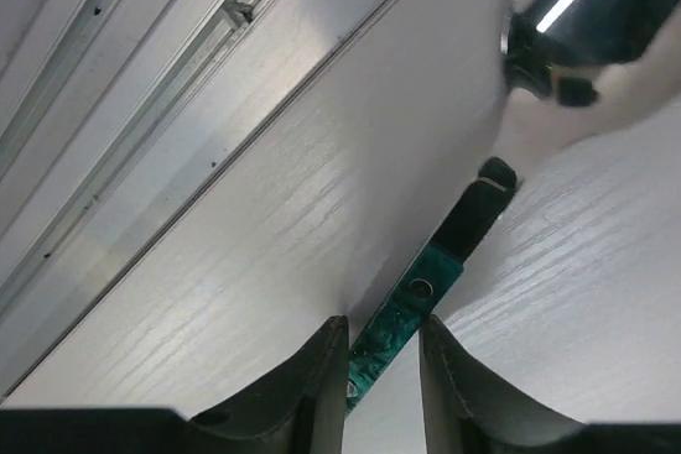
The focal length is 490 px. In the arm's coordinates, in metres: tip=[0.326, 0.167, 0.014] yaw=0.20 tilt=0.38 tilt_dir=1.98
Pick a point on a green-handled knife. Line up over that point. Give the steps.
Green-handled knife: pixel (405, 314)
Spot straight below the gripper: (383, 327)
Offset right in the image ≈ 0.007 m
Offset up in the image ≈ 0.011 m
Image right, in the arm's axes = (cos(yaw), sin(yaw)) = (cos(0.20), sin(0.20)) = (0.980, 0.199)
Image up, in the arm's axes = (-sin(yaw), cos(yaw)) = (-0.199, 0.980)
Move = offset right × image right + offset up × image up = 0.007 × (0.980, 0.199) + 0.011 × (-0.199, 0.980) = (0.005, 0.012) m
New position = tip + move = (0.326, 0.167) + (0.005, 0.012) = (0.331, 0.179) m
Length of the move = √(0.005² + 0.012²) = 0.013 m
Lined up to begin with (within 0.02 m)? 0.013 < 0.02, so yes
